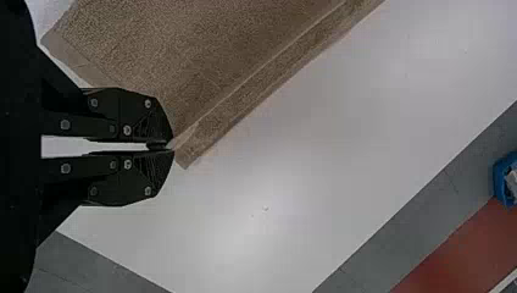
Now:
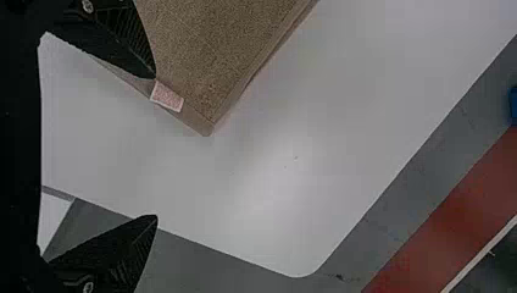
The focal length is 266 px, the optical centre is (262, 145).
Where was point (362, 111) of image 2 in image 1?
[339, 174]
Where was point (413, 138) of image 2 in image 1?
[387, 206]
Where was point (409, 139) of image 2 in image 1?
[382, 207]
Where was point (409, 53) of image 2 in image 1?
[389, 126]
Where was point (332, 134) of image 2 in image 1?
[306, 192]
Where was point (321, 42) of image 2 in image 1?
[306, 104]
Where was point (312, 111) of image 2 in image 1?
[289, 167]
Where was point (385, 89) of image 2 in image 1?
[364, 156]
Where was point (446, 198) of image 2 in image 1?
[426, 261]
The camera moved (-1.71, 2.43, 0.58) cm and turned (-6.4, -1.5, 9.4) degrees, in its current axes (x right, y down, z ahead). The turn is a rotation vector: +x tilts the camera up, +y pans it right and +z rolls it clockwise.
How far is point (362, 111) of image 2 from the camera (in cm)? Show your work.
Match in image 1: (339, 174)
Lens distortion: small
With the camera's turn undone = (339, 174) rotated by (6.4, 1.5, -9.4) degrees = (348, 131)
Parallax in y = 131 - 111 = 20 px
Pixels from centre = 131 - 145 = -14 px
Depth = (focal length * move down - pixels from centre * move ahead) / parallax = (266 * 2.43 - (-14) * 0.58) / 20 = (646.38 - (-8.12)) / 20 = 654.5 / 20 = 32.7 cm
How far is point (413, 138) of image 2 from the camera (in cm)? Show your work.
Match in image 1: (387, 206)
Lens distortion: small
With the camera's turn undone = (387, 206) rotated by (6.4, 1.5, -9.4) degrees = (400, 155)
Parallax in y = 155 - 138 = 17 px
Pixels from centre = 155 - 145 = 10 px
Depth = (focal length * move down - pixels from centre * move ahead) / parallax = (266 * 2.43 - 10 * 0.58) / 17 = (646.38 - 5.8) / 17 = 640.58 / 17 = 37.7 cm
